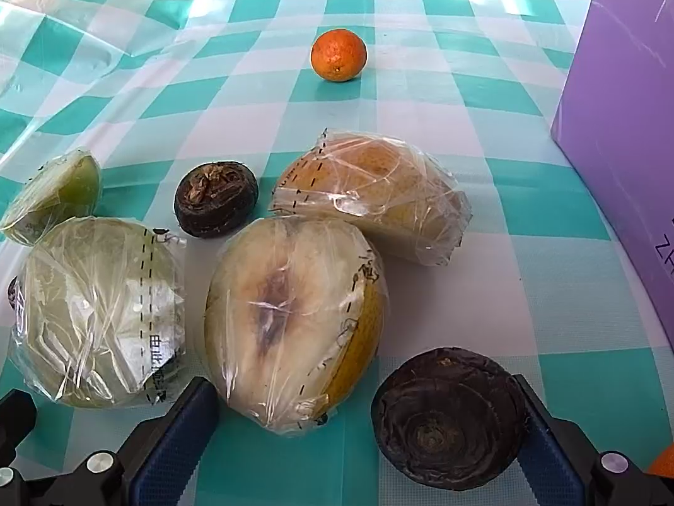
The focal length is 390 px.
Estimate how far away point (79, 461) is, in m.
0.10
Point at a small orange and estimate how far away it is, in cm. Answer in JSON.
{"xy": [337, 51], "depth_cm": 21.8}
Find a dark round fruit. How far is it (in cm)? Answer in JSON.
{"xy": [449, 412], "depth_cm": 8.8}
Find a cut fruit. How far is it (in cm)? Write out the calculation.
Location: (295, 301)
Endpoints: (282, 431), (304, 218)
Apparent size = sqrt((304 - 282)^2 + (431 - 218)^2) = 214 px
Physical size ≈ 5.8 cm
Depth = focal length * physical size / apparent size = 390 * 5.8 / 214 = 10.6 cm
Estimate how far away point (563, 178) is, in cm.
18.4
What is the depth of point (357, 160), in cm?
10.2
